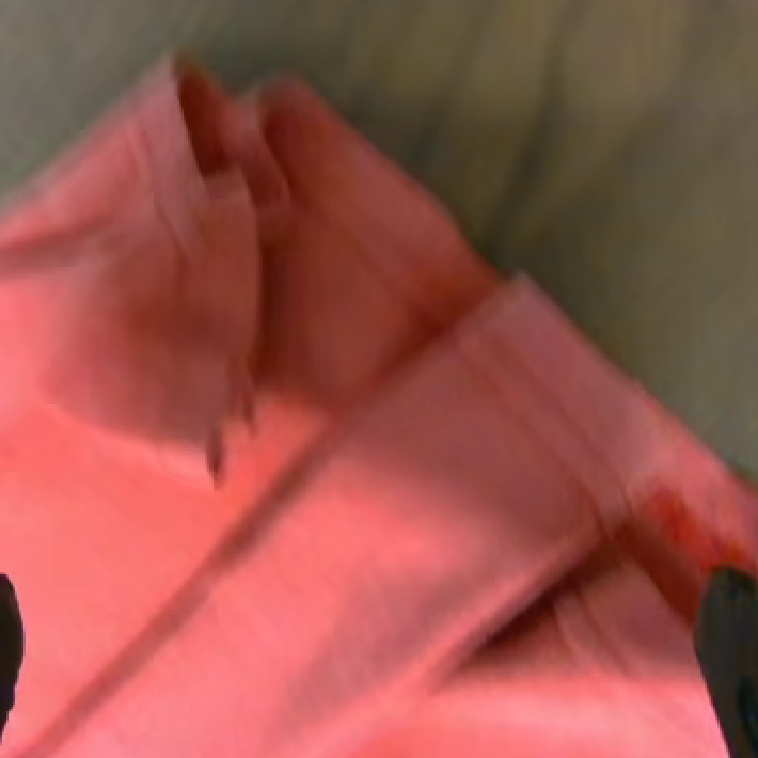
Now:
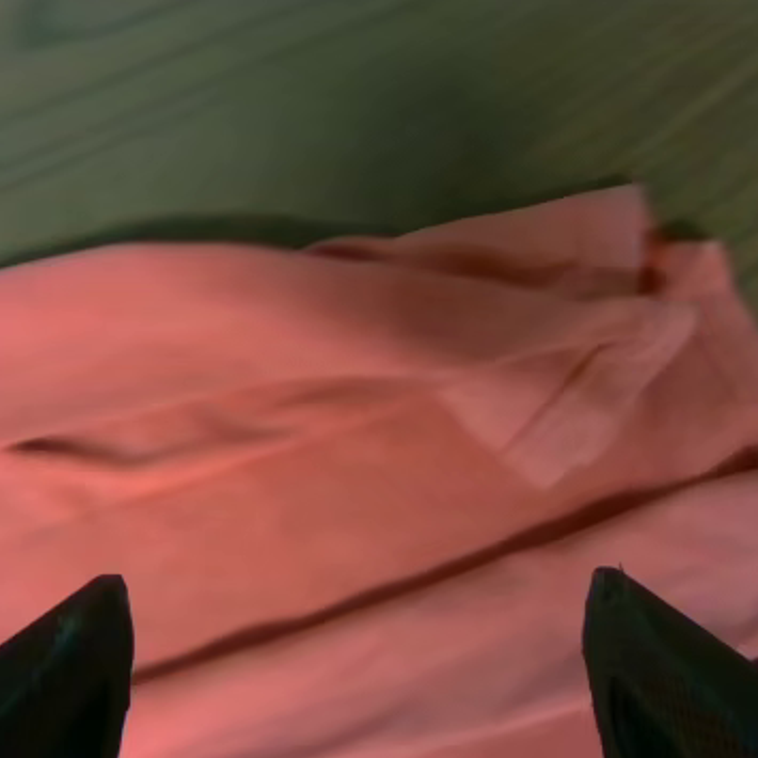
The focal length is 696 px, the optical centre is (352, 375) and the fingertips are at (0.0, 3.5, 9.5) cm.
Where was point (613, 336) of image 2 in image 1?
[178, 259]
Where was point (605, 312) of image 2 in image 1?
[170, 229]
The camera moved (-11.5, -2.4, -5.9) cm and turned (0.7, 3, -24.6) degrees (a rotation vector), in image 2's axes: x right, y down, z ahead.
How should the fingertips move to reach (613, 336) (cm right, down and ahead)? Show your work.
Match in image 1: (178, 259)
Lens distortion: small
Without the rotation = (178, 259) rotated by (-0.7, -3, 24.6) degrees = (204, 196)
Parallax in x = 204 - 613 = -409 px
Pixels from centre = 204 - 352 = -148 px
Depth = (focal length × move right - pixels from centre × move ahead) / parallax = (696 × (-11.5) - (-148) × (-5.9)) / (-409) = (-8004 - 873.2) / (-409) = -8877.2 / (-409) = 21.7 cm
Right of the camera = (x - centre x) × depth / focal length = (613 - 352) × 21.7 / 696 = 8.1 cm
Down from the camera = (y - centre y) × depth / focal length = (336 - 375) × 21.7 / 696 = -1.2 cm
From the fingertips = (right, down, depth) - fingertips = (8.1, -1.2, 21.7) - (0.0, 3.5, 9.5) = (8.1, -4.7, 12.2) cm
Is that point where the fingertips would close? no
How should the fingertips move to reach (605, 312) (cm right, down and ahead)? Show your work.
Match in image 1: (170, 229)
Lens distortion: small
Without the rotation = (170, 229) rotated by (-0.7, -3, 24.6) degrees = (209, 165)
Parallax in x = 209 - 605 = -396 px
Pixels from centre = 209 - 352 = -143 px
Depth = (focal length × move right - pixels from centre × move ahead) / parallax = (696 × (-11.5) - (-143) × (-5.9)) / (-396) = (-8004 - 843.7) / (-396) = -8847.7 / (-396) = 22.3 cm
Right of the camera = (x - centre x) × depth / focal length = (605 - 352) × 22.3 / 696 = 8.1 cm
Down from the camera = (y - centre y) × depth / focal length = (312 - 375) × 22.3 / 696 = -2.0 cm
From the fingertips = (right, down, depth) - fingertips = (8.1, -2.0, 22.3) - (0.0, 3.5, 9.5) = (8.1, -5.5, 12.8) cm
Is that point where the fingertips would close? no
